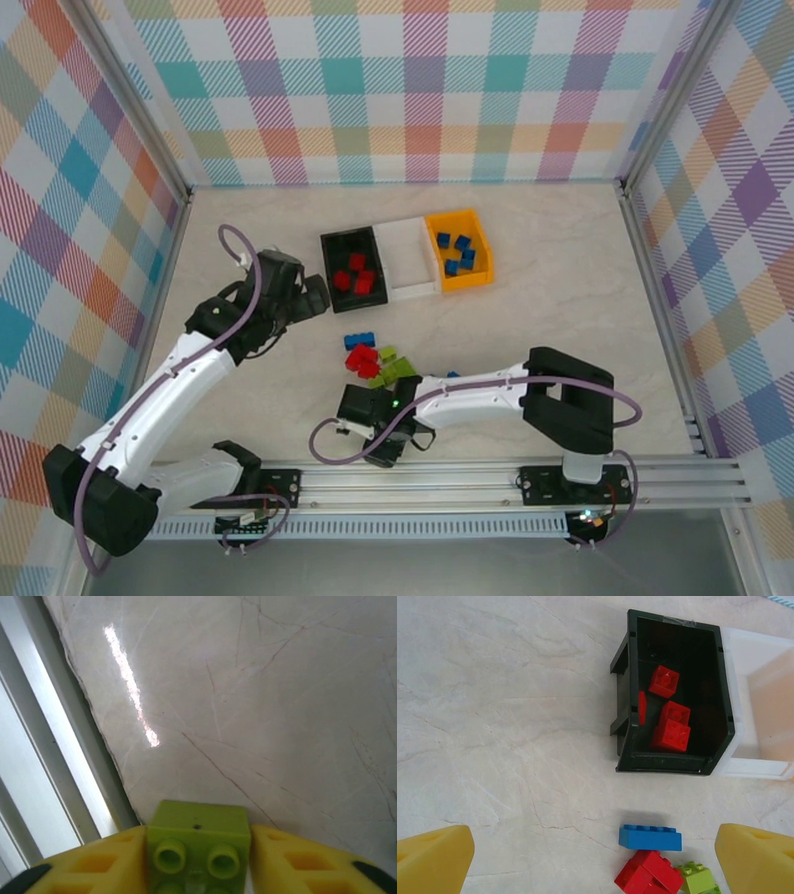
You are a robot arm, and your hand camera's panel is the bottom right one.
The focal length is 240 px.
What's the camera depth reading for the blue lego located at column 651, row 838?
Relative to the camera, the blue lego located at column 651, row 838 sits at a depth of 10.4 inches.
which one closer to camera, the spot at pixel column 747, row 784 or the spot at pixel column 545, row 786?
For the spot at pixel column 747, row 784 versus the spot at pixel column 545, row 786, closer to the camera is the spot at pixel column 545, row 786.
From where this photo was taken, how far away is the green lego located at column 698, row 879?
The distance between the lens and the green lego located at column 698, row 879 is 10.4 inches.
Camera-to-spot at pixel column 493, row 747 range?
The depth at the spot at pixel column 493, row 747 is 11.2 inches.
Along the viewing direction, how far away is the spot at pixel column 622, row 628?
The camera sees the spot at pixel column 622, row 628 at a depth of 14.3 inches.
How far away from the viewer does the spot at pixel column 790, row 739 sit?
The spot at pixel column 790, row 739 lies at roughly 12.5 inches from the camera.
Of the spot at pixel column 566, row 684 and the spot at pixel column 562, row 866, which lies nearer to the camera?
The spot at pixel column 566, row 684 and the spot at pixel column 562, row 866 differ in depth, and the closer of them is the spot at pixel column 562, row 866.
